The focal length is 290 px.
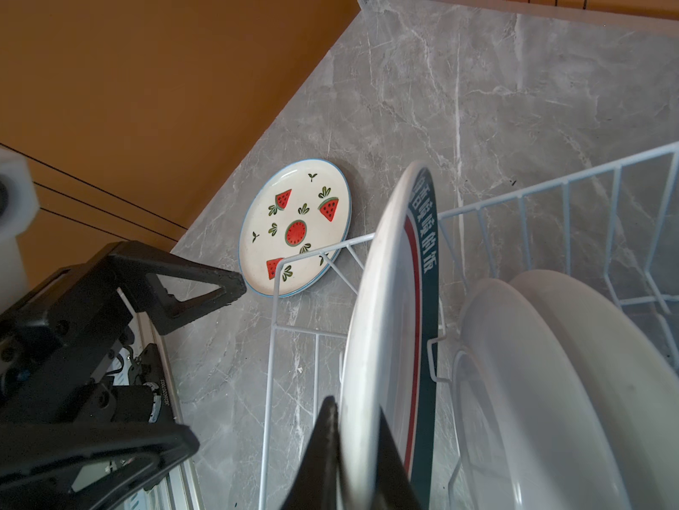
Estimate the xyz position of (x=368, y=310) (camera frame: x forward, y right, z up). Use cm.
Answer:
(7.8, 0.8, -1.4)

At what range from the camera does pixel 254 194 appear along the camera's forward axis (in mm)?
524

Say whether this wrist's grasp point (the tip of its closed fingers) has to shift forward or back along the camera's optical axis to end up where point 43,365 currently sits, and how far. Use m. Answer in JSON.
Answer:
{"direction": "forward", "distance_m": 0.047}

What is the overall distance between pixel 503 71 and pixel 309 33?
414mm

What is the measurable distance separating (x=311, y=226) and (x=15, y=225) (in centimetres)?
30.1

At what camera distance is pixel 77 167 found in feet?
1.657

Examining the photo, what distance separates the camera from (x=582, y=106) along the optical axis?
0.281 metres

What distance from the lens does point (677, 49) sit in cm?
25.4

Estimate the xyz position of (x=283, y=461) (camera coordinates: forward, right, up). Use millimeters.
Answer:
(332, -63, -217)

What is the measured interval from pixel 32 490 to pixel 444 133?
0.413 meters

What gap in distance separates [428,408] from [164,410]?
1.455 feet

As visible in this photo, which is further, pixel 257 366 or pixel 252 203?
pixel 252 203

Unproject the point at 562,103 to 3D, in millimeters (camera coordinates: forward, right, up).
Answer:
(293, 240, 153)

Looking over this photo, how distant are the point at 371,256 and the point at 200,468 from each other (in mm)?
443

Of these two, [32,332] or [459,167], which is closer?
[32,332]

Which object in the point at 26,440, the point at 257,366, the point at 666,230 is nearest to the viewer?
the point at 26,440

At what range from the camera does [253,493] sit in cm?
33.9

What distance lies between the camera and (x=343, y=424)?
2.75 inches

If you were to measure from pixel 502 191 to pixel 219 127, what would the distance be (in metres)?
0.540

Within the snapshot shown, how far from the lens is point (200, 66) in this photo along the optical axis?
0.513 metres

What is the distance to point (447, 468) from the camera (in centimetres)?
24.9

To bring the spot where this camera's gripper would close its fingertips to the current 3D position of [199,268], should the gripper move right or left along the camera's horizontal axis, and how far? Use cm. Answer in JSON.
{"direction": "left", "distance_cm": 9.3}

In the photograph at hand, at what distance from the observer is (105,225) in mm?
581

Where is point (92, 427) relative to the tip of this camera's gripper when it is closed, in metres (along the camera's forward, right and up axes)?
(0.014, -0.093, -0.011)

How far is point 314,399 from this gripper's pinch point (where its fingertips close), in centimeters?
25.5

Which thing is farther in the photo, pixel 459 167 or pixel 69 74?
pixel 69 74

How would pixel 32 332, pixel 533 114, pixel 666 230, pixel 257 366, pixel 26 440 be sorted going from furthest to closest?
pixel 257 366
pixel 533 114
pixel 666 230
pixel 32 332
pixel 26 440
